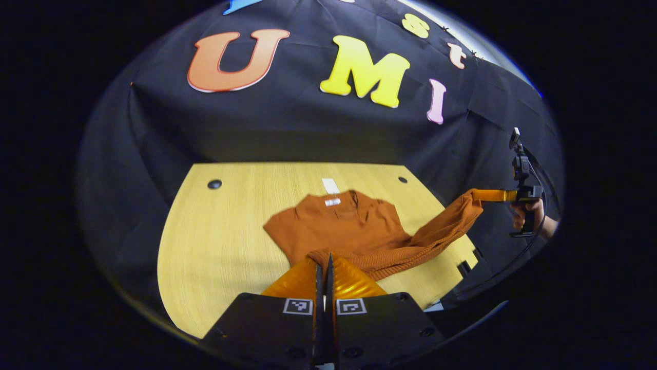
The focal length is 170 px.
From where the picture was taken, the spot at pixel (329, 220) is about 45.3 centimeters away.
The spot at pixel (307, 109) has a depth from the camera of 49.4 centimeters.
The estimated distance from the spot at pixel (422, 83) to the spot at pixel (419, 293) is 87.0 centimeters.
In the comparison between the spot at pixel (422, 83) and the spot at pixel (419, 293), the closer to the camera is the spot at pixel (419, 293).
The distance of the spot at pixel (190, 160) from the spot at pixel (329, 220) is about 61.8 centimeters.
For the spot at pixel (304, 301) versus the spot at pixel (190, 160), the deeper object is the spot at pixel (190, 160).
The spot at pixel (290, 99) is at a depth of 45.4 centimeters.
